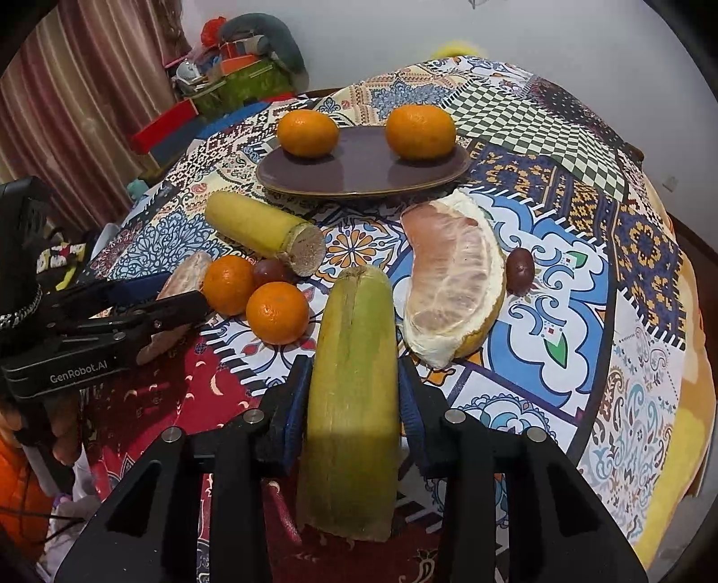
Judging by eye, the spot at (397, 204) is 19.1 cm from the camera.
The actual distance between the spot at (141, 426) and the spot at (397, 204) is close to 22.4 cm.
From the lens, the spot at (496, 306) is about 11.4 cm away.
The z-distance from the camera to the spot at (141, 426) is 11.3 cm.
The spot at (135, 310) is at a depth of 11.7 cm.
